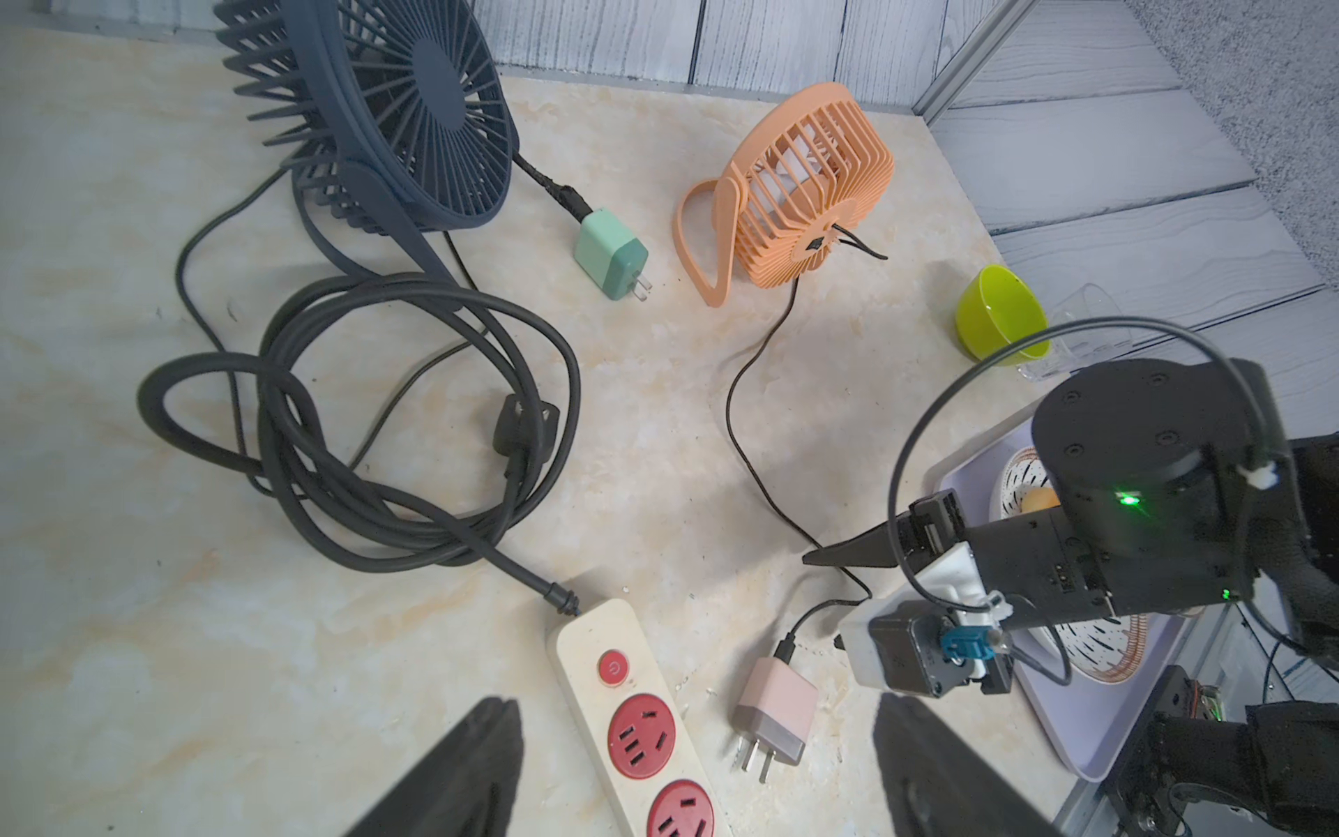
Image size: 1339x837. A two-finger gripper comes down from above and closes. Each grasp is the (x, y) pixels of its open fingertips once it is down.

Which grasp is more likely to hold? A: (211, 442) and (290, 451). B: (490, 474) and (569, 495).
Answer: B

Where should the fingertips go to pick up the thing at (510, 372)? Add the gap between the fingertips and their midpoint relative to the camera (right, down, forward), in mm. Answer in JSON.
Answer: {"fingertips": [[292, 592], [452, 473]], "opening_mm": 84, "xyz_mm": [-154, 41, 238]}

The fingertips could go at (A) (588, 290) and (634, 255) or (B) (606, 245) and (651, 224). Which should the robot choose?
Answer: A

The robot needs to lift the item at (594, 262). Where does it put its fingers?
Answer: [[572, 233], [649, 310]]

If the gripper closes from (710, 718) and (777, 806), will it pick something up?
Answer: No

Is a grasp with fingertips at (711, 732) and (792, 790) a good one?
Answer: No

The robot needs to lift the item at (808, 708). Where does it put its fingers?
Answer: [[725, 691], [818, 722]]

